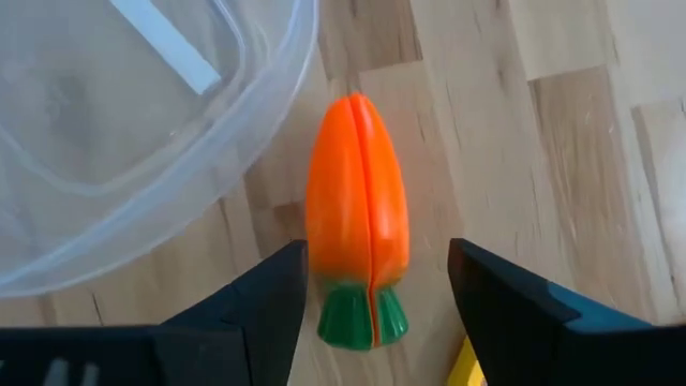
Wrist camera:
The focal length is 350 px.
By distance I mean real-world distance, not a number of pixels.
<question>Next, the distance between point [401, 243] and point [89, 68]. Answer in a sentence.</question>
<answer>The vector from point [401, 243] to point [89, 68] has a length of 149 mm.</answer>
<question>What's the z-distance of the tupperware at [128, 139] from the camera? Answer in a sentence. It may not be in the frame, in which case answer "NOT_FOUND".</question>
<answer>The depth of the tupperware at [128, 139] is 146 mm.</answer>
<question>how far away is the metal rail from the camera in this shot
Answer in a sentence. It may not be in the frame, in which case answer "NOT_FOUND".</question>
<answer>NOT_FOUND</answer>
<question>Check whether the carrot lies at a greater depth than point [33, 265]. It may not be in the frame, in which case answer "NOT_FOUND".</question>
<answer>No.</answer>
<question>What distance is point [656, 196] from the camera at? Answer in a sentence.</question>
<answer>The distance from the camera to point [656, 196] is 158 mm.</answer>
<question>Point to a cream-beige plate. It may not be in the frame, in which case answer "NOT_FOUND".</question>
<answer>NOT_FOUND</answer>
